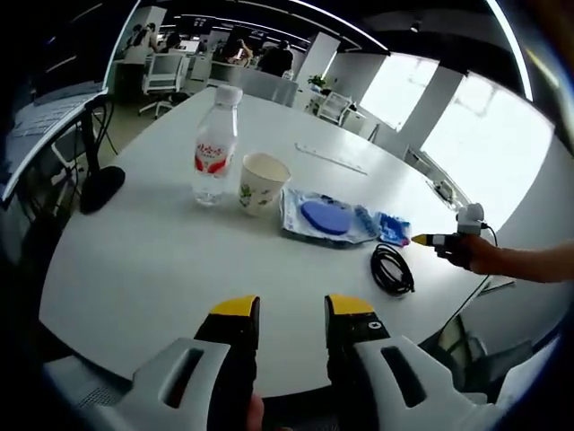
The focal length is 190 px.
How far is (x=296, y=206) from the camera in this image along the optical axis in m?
0.349

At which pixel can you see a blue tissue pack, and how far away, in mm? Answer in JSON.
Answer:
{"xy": [394, 230], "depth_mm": 427}

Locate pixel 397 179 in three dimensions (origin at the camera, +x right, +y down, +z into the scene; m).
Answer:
(0.522, -0.174, 0.831)

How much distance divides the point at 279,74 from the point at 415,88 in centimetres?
247.5

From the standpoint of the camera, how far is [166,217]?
224mm

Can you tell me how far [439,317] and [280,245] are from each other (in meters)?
0.396

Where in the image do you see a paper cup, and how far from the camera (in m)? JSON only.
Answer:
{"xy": [260, 184], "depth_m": 0.249}

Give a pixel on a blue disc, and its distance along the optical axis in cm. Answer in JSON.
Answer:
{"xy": [324, 219], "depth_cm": 34.1}

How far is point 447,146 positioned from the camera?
195.2cm

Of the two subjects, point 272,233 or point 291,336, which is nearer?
point 291,336

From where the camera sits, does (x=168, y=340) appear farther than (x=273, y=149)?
No

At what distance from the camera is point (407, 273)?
1.055 ft

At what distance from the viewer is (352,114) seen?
302.5cm

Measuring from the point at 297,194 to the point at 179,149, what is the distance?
0.897ft

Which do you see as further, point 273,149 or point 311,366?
point 273,149

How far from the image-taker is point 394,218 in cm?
43.3

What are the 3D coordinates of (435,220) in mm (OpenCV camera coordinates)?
(662, 29, 699)

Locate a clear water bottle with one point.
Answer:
(216, 144)

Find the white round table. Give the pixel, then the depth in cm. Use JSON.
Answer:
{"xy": [134, 261], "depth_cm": 16.2}

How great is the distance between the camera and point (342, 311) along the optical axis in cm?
8.8

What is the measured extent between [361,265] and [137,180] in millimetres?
420

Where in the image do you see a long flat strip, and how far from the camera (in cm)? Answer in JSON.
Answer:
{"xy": [329, 158], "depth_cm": 60.3}

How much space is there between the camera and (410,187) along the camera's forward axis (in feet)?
2.766
